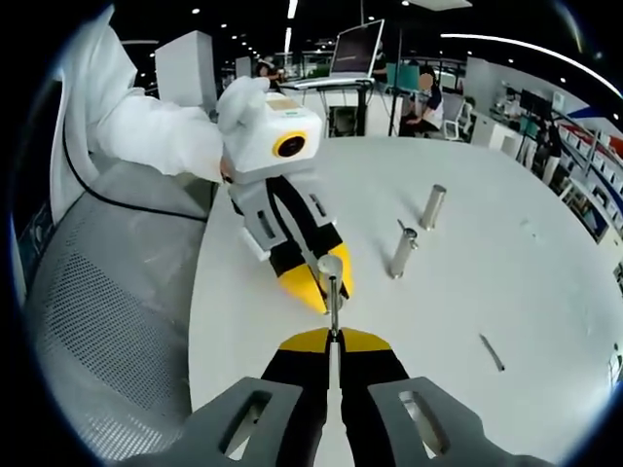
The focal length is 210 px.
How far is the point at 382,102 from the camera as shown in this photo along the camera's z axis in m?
1.623

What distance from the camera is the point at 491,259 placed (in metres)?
0.224

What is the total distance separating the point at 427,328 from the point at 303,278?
5.11 inches

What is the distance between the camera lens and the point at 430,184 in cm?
36.0

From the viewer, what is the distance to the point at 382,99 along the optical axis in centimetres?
160.7

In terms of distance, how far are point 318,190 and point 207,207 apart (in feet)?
0.754

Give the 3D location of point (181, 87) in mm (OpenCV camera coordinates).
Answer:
(-2424, -2584, 2169)

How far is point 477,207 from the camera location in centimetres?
31.0

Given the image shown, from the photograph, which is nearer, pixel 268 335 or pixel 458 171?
pixel 268 335

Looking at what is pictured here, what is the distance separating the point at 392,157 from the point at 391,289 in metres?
0.357

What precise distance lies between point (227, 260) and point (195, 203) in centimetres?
13.5

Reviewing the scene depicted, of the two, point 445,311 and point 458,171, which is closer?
point 445,311

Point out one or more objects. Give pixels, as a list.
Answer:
- held cotter pin (333, 309)

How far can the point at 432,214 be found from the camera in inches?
9.81

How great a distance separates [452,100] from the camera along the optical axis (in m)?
1.806

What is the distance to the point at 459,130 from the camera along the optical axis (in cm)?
238.2

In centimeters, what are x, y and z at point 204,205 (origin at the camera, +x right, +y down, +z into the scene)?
(-20.2, -5.6, 30.9)
